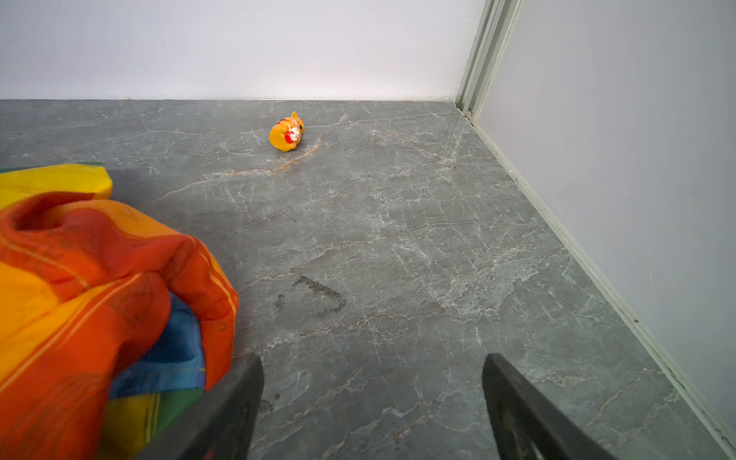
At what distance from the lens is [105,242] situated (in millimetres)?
99

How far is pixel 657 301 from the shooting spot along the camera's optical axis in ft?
0.685

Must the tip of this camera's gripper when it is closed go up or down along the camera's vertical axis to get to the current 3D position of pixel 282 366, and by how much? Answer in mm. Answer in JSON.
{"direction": "down", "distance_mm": 31}

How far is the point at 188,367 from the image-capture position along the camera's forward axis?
0.123 m

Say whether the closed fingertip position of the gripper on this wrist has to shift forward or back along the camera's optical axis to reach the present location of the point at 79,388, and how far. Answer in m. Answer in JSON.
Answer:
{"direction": "back", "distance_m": 0.019}

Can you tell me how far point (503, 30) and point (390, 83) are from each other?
0.166m

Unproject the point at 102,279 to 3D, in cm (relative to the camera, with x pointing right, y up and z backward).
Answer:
(-9.5, -1.9, -9.1)

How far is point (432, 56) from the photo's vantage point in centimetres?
36.5

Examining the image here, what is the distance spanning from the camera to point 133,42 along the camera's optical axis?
314 millimetres

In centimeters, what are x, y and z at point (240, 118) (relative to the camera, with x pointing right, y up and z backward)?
(-16.6, 12.3, -32.7)

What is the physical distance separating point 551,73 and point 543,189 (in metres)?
0.136

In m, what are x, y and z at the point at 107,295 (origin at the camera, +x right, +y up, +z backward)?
(-0.091, -0.024, -0.088)

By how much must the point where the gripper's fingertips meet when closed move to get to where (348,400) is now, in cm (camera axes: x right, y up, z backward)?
(-1.2, -4.5, -5.3)

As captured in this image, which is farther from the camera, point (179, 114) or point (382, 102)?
point (382, 102)

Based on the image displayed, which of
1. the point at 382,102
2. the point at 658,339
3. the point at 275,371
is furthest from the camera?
the point at 382,102

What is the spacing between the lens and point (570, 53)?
293 millimetres

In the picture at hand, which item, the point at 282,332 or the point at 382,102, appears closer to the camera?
the point at 282,332

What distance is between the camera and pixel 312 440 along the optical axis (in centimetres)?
13.5

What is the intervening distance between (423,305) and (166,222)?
21.7cm

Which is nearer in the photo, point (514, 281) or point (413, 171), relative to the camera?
point (514, 281)

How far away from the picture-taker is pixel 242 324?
16.7cm

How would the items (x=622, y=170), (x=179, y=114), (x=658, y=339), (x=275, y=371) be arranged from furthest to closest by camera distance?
1. (x=179, y=114)
2. (x=622, y=170)
3. (x=658, y=339)
4. (x=275, y=371)

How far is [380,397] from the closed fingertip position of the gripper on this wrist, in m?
0.071

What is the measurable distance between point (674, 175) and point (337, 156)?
0.302 meters

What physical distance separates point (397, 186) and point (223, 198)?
16.5 cm

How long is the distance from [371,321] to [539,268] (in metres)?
0.148

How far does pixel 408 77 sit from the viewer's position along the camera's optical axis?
379mm
